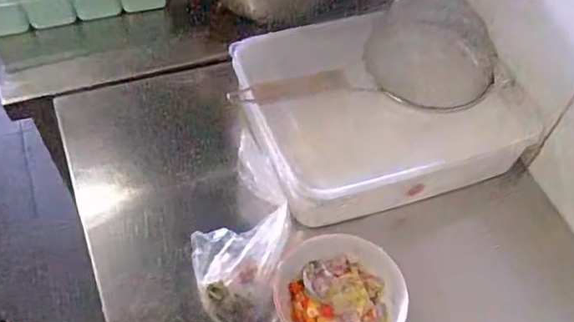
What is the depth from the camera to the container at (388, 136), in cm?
75.4
